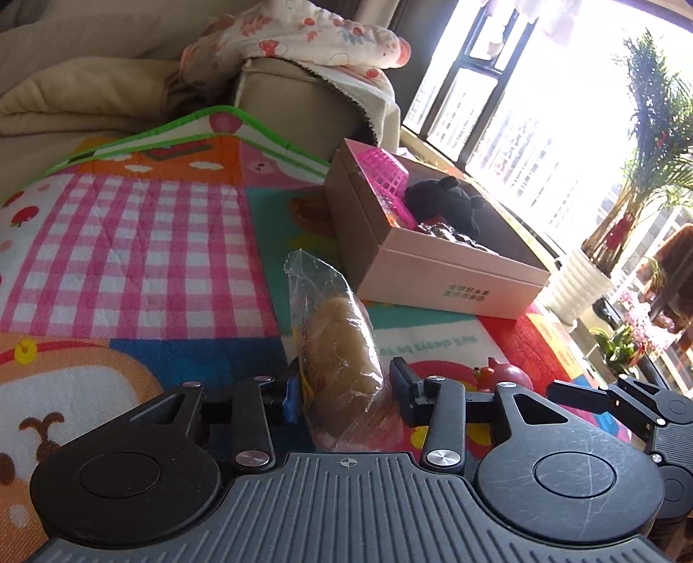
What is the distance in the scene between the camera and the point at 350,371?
12.1cm

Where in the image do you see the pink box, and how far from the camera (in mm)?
(433, 277), 247 mm

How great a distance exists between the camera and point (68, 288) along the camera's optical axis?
0.495 ft

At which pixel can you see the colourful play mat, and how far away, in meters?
(130,243), 0.202 meters

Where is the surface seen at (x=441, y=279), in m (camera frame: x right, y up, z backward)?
(0.074, 0.006, -0.250)

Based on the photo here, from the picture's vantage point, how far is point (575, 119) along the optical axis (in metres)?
1.667

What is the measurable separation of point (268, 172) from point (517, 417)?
1.197 feet

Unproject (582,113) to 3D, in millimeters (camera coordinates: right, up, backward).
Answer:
(1676, 1228, -1599)

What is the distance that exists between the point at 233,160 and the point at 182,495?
379mm

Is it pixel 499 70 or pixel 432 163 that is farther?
pixel 432 163

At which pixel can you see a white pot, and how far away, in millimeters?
(576, 286), 1319 millimeters

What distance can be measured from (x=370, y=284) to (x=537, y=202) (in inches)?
94.06

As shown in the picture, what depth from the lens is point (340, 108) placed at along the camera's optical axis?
0.408 meters

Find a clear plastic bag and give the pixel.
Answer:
[342, 360]

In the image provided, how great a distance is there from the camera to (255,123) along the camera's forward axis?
0.390 metres

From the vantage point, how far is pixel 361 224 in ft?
0.829

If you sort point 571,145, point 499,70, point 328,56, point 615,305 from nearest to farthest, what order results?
point 328,56, point 615,305, point 571,145, point 499,70

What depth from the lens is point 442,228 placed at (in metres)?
0.307

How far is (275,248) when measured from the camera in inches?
10.28

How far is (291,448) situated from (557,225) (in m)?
2.412

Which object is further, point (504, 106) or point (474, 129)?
point (474, 129)
